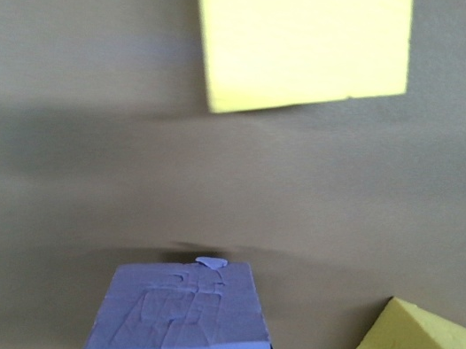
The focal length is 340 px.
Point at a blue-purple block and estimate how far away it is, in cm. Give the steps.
Pixel: (178, 345)
Edge pixels: (88, 339), (268, 339)
Span in the image = 268 - 88 = 180 px
Actual span ≈ 6.1 cm
Depth = focal length · actual span / span in the image = 340 · 6.1 / 180 = 11.5 cm
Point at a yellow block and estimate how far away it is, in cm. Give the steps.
Pixel: (280, 50)
Edge pixels: (205, 54), (407, 54)
Span in the image = 407 - 205 = 202 px
Actual span ≈ 6.0 cm
Depth = focal length · actual span / span in the image = 340 · 6.0 / 202 = 10.1 cm
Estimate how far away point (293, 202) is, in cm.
17.9
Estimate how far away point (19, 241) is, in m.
0.186
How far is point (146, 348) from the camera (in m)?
0.112
